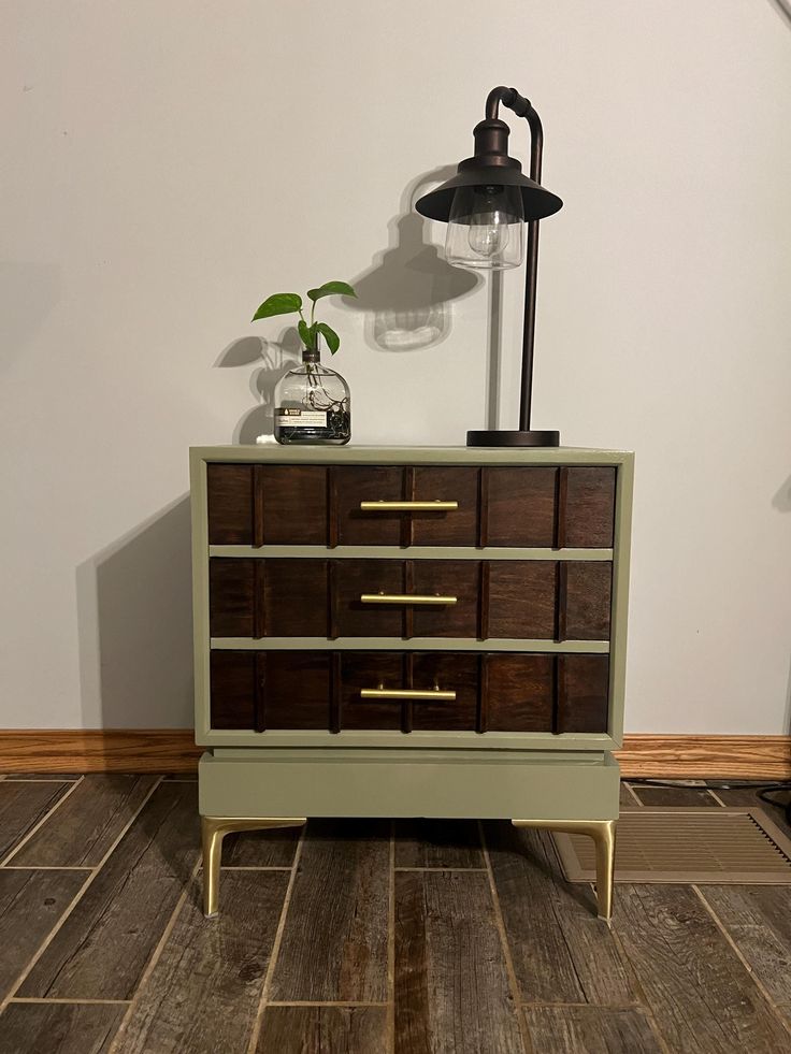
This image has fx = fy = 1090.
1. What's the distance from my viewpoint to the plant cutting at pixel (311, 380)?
1.61 meters
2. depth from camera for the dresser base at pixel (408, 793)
1.39 meters
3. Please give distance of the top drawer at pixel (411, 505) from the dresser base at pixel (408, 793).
0.37 meters
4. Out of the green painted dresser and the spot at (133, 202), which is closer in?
the green painted dresser
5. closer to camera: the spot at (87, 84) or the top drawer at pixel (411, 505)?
the top drawer at pixel (411, 505)
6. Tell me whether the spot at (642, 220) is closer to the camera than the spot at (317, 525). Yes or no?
no
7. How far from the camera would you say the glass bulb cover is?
1.52 meters
